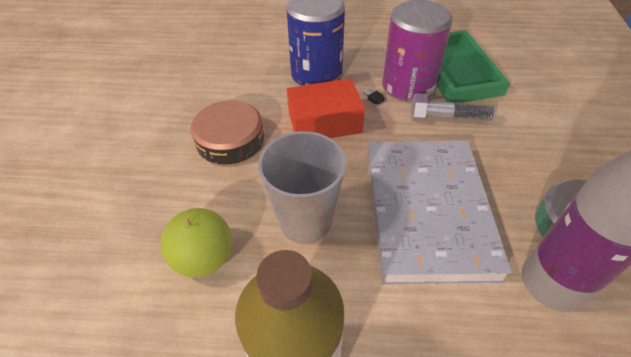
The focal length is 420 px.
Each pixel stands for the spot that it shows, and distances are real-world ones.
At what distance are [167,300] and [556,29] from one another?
0.698m

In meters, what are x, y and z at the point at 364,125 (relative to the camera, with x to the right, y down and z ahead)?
(0.063, -0.069, 0.545)

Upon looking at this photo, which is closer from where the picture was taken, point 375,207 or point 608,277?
point 608,277

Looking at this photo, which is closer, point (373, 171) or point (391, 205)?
point (391, 205)

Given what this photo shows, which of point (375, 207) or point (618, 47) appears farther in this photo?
point (618, 47)

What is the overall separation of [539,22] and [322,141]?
51.7 cm

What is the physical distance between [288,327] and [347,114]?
317 millimetres

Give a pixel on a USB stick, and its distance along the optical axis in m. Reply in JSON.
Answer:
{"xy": [374, 96], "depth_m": 0.568}

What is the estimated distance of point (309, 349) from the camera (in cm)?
24.4

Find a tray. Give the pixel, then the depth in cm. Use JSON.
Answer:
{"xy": [469, 71], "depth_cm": 60.9}

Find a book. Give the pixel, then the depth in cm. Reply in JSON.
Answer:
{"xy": [433, 215], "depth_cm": 42.8}

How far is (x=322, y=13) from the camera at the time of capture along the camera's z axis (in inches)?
20.20

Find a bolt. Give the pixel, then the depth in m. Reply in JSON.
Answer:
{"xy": [448, 109], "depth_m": 0.529}

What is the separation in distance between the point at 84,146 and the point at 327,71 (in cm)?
32.6

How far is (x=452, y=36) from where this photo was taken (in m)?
0.640

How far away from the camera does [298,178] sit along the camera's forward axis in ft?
1.442

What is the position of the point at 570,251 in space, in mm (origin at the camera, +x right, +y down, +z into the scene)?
(201, 57, 332)

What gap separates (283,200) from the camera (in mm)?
365

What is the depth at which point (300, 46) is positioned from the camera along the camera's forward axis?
1.774 ft

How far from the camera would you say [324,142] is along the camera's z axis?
0.400 metres

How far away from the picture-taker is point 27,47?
2.202 feet
